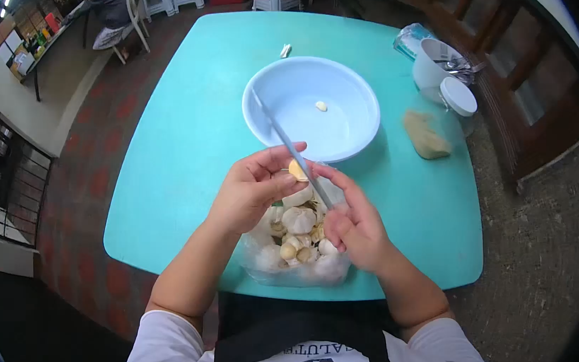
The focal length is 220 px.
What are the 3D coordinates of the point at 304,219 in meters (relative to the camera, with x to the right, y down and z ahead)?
(0.023, 0.058, 0.319)

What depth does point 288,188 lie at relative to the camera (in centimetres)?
25.9

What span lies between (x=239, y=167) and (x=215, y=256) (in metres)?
0.119

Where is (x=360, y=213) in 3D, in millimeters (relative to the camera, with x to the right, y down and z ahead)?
(78, 36, 230)

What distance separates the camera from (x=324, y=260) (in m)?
0.295

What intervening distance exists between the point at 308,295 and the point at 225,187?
0.235 meters

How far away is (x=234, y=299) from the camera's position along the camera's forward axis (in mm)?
403

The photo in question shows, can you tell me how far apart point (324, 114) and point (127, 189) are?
46.6 centimetres

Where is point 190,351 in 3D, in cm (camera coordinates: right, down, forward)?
(-12.1, 21.8, 18.9)

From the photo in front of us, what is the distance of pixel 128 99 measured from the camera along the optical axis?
4.335ft

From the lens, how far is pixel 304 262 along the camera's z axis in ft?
0.989

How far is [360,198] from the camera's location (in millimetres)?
231

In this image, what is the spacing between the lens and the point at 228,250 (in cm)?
27.1

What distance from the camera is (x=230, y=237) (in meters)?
0.257

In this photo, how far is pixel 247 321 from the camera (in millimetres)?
375
